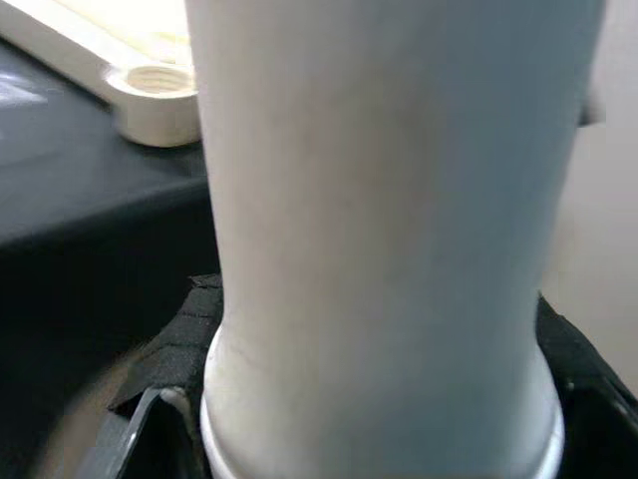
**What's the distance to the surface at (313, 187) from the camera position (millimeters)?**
47

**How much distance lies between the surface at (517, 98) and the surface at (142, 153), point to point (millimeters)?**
250

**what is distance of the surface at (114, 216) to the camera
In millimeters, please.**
216

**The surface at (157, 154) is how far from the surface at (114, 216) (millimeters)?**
56

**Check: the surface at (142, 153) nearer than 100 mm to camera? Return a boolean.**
False

